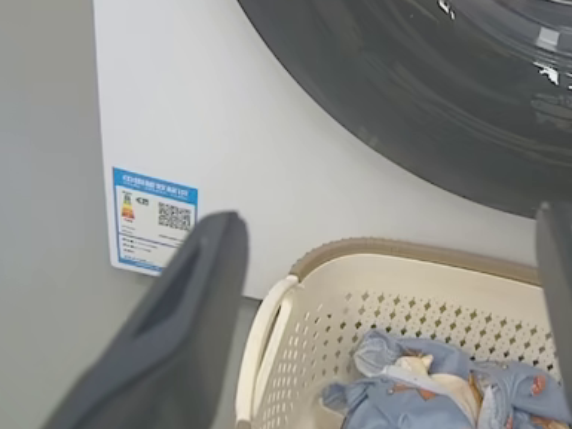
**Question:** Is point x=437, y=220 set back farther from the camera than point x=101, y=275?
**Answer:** no

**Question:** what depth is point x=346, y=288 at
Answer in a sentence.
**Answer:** The camera depth at point x=346, y=288 is 56.3 cm.

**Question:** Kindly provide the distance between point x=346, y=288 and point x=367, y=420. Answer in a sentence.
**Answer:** Measured in 3D, the distance from point x=346, y=288 to point x=367, y=420 is 9.5 cm.

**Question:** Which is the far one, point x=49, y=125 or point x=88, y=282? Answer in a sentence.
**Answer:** Between point x=49, y=125 and point x=88, y=282, the object deeper in the scene is point x=49, y=125.

